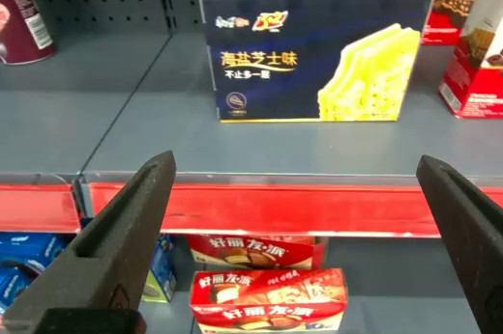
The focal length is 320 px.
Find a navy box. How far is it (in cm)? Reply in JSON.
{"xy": [312, 62], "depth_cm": 25.2}
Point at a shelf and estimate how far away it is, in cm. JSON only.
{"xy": [113, 125], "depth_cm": 29.1}
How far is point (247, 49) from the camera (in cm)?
24.5
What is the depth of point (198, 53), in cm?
39.1
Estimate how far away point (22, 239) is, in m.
0.47
